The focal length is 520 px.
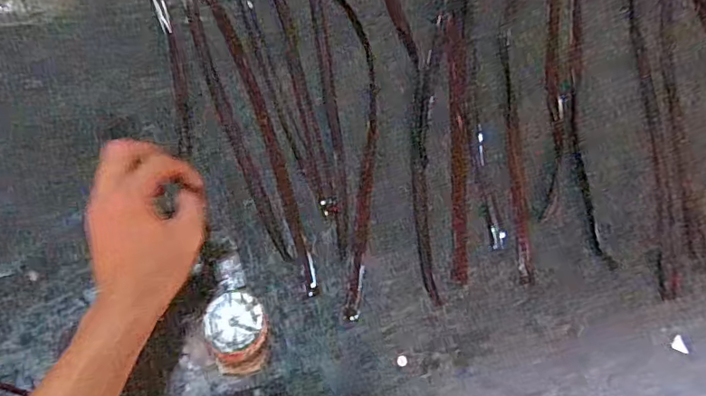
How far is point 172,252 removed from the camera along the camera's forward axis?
370 millimetres

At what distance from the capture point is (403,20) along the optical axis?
0.692 metres

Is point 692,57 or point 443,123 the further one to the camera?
point 692,57

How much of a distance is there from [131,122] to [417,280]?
374 mm

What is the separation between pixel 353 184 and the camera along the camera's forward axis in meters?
0.618

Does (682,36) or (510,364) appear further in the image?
(682,36)

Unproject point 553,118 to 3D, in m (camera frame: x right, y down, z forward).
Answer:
(0.242, -0.096, 0.669)

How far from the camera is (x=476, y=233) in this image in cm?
63.0

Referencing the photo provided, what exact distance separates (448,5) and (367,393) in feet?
1.639

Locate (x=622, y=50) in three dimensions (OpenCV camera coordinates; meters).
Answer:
(0.342, -0.189, 0.715)

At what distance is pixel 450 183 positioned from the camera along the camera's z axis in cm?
64.0

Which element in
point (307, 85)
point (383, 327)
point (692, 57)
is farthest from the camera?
point (692, 57)

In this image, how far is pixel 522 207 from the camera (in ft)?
2.103

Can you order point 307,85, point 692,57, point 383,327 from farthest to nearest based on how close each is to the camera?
point 692,57 → point 307,85 → point 383,327

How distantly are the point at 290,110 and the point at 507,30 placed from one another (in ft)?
0.998

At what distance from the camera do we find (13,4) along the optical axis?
24.08 inches

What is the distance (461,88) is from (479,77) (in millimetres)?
28

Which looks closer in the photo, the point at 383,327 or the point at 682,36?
the point at 383,327

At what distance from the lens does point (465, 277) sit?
2.015ft

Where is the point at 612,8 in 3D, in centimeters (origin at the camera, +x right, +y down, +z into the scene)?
(34.7, -25.6, 75.4)

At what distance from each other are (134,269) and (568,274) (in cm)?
48.9

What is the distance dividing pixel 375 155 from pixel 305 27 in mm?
190

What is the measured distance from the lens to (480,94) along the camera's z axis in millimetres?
676
